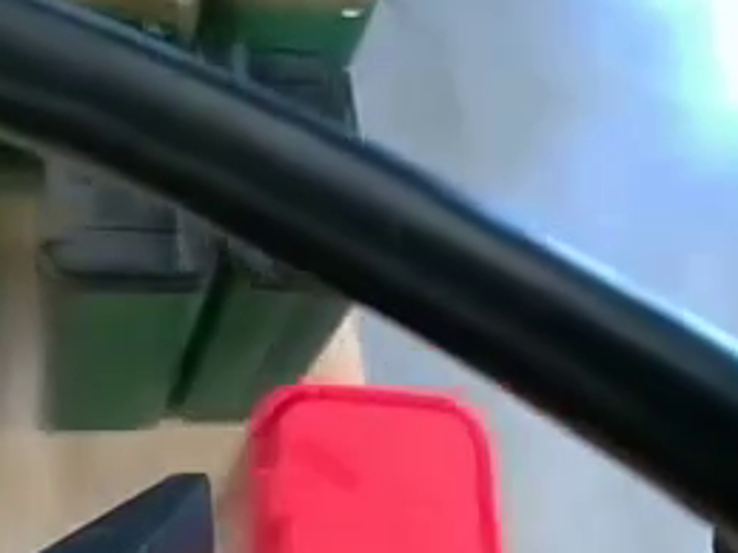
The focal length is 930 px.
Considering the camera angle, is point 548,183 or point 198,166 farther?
point 548,183

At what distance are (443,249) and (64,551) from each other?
2.06 inches

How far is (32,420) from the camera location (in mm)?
228

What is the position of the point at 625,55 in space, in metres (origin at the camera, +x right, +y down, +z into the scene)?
(0.542, -0.461, 1.981)

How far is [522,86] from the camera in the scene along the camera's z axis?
183.9 centimetres

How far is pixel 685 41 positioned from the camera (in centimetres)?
207.1

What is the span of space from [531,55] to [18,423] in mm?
1778

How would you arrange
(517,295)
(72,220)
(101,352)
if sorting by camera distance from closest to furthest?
(517,295)
(72,220)
(101,352)

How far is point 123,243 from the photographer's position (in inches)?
6.59

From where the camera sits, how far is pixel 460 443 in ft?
0.539

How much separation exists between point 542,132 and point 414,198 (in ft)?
5.899

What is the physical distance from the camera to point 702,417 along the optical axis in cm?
4.5

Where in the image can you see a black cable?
(394, 240)

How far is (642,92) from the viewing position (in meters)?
1.941

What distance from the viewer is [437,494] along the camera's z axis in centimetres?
15.8

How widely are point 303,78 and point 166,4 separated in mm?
32

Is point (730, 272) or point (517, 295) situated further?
point (730, 272)

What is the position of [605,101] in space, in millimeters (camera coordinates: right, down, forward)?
(479, -350, 1893)
